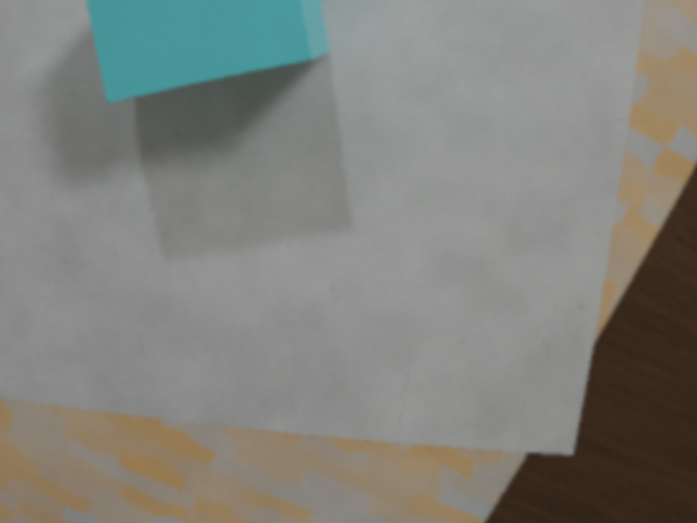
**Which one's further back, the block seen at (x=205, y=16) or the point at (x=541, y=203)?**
The point at (x=541, y=203).

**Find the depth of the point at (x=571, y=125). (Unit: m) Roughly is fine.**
0.33 m.

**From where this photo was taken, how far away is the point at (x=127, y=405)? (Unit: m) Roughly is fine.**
0.40 m.

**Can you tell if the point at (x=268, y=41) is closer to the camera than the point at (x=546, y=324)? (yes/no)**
Yes.

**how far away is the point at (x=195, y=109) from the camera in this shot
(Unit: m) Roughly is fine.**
0.35 m.

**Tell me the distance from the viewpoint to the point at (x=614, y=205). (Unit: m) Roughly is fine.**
0.34 m.

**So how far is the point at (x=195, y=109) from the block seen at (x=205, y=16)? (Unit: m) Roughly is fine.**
0.07 m.

